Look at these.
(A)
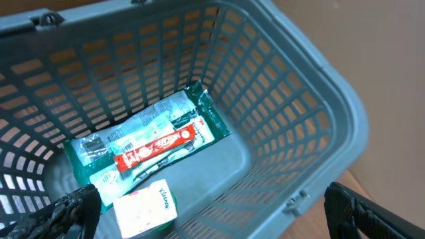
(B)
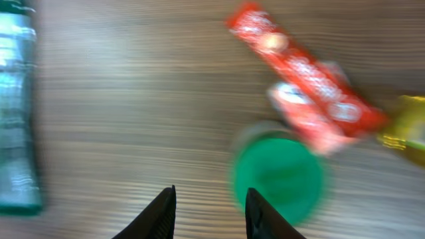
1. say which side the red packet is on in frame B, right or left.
right
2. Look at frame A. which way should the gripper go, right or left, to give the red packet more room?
right
